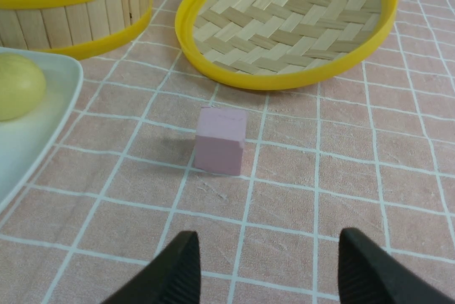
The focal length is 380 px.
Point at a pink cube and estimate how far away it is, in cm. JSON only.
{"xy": [221, 139], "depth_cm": 26.0}
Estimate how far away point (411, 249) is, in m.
0.253
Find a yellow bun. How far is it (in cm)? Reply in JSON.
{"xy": [8, 85], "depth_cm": 26.9}
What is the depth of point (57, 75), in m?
0.317
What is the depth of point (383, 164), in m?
0.308
